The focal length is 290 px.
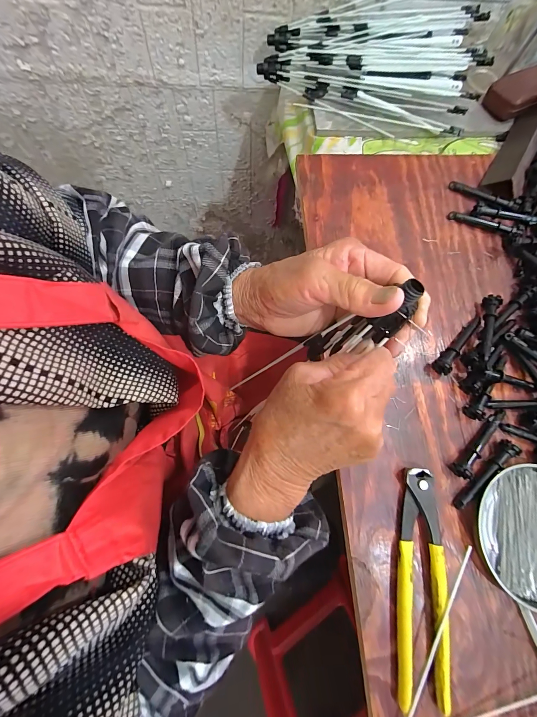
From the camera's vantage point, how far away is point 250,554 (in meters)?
0.172

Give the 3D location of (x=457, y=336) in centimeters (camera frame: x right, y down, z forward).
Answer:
(23.9, -2.9, 36.8)

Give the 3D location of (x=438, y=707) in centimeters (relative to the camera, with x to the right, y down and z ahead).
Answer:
(15.7, 32.0, 27.0)

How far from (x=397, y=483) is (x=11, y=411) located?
34.0cm

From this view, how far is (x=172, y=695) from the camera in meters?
0.193

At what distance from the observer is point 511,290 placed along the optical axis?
394 mm

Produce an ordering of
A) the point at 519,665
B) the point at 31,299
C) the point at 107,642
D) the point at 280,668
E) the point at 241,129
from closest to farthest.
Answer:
the point at 31,299, the point at 107,642, the point at 519,665, the point at 241,129, the point at 280,668

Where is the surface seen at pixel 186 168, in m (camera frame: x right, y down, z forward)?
(-0.199, -0.465, 0.715)

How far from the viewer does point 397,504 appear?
12.51 inches

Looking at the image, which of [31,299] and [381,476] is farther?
[381,476]

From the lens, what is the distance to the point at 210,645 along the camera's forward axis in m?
0.199

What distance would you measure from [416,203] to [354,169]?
0.340ft

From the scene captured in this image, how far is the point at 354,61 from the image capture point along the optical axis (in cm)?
42.8

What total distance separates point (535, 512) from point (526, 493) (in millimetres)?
19

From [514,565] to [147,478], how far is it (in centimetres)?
37.4

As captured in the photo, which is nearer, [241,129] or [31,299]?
[31,299]

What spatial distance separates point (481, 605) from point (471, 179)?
54.3cm

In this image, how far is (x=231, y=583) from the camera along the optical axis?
0.622 ft

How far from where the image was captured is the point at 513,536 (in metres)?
0.309

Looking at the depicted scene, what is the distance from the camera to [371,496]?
1.035 ft

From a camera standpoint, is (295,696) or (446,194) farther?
(295,696)

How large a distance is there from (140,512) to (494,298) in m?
0.443

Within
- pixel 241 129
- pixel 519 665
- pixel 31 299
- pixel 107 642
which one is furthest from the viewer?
pixel 241 129
